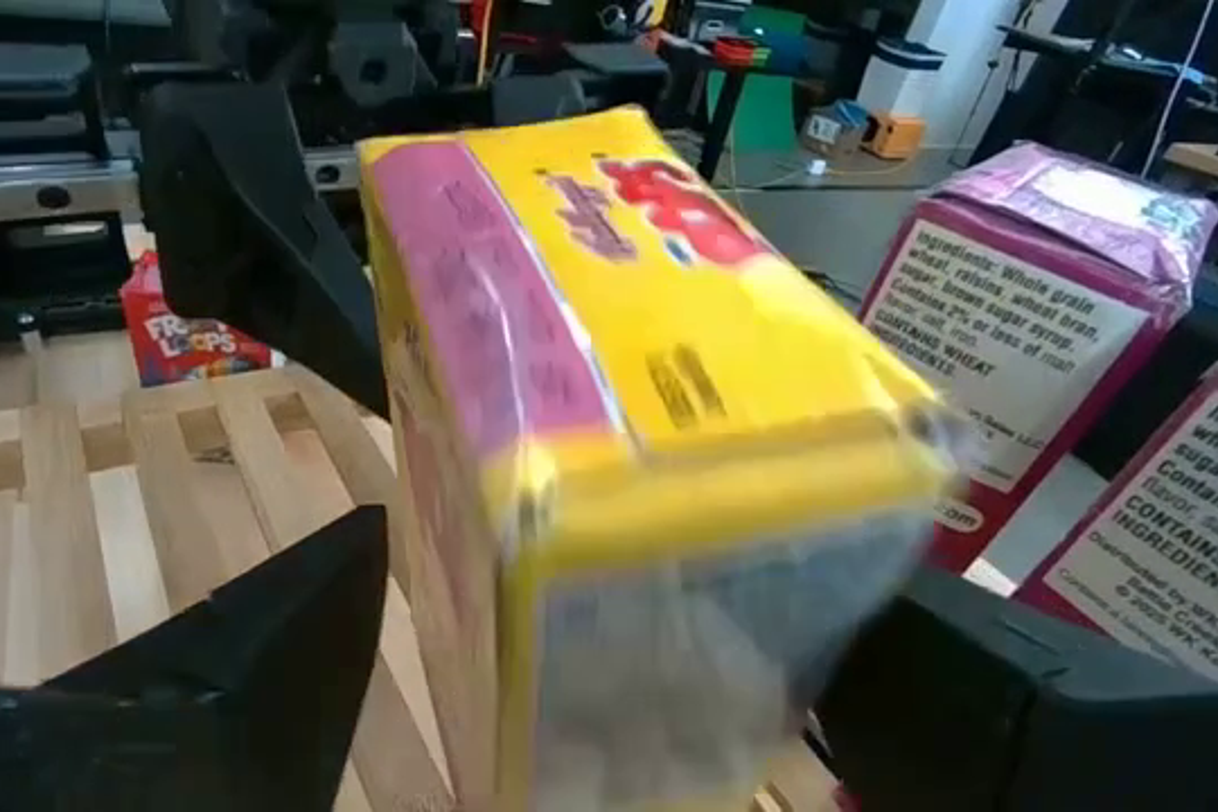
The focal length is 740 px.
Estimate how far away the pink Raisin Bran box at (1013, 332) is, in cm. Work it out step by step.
Physical size ≈ 4.3 cm
Endpoints: (898, 235), (1102, 408)
Size in pixels = √((1102 − 898)² + (408 − 235)²) = 267 px
Depth = focal length × physical size ÷ size in pixels = 740 × 4.3 ÷ 267 = 11.9 cm
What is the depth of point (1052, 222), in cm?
12.0
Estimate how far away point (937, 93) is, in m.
3.964
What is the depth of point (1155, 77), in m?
2.631
